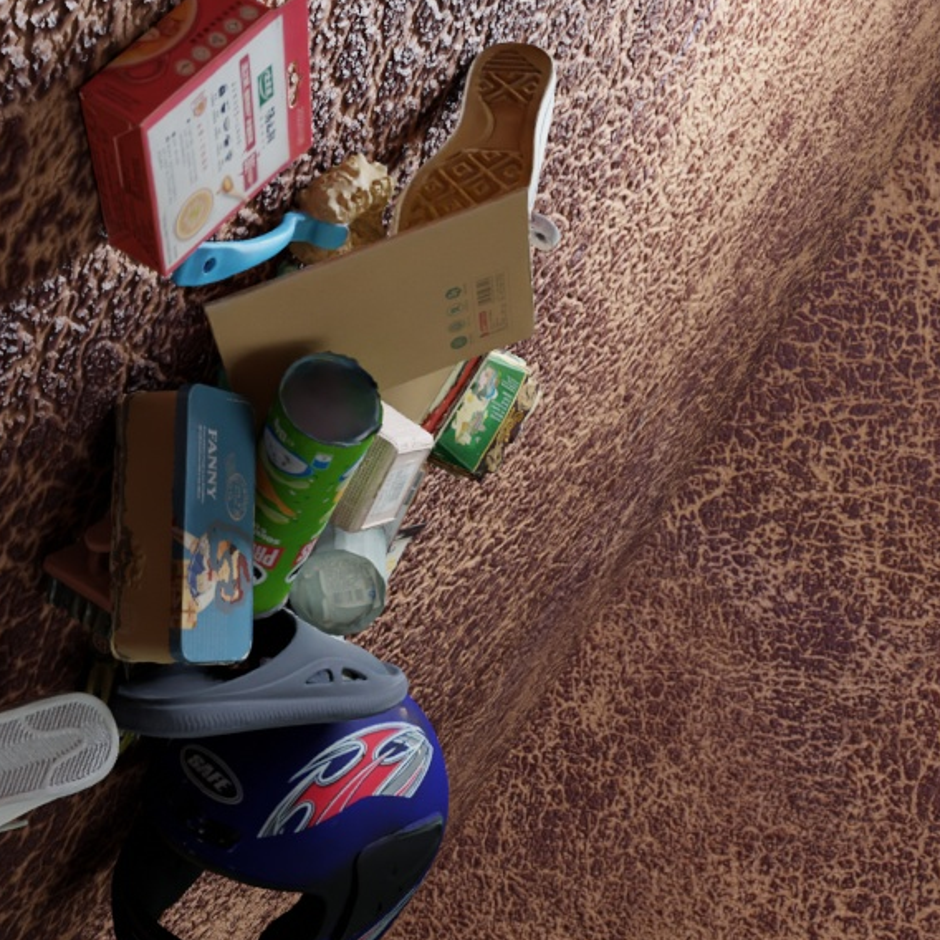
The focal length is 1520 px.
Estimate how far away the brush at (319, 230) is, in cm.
93.2
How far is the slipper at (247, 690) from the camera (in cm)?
111.1
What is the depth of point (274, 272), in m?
0.996
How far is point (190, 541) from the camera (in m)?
0.908
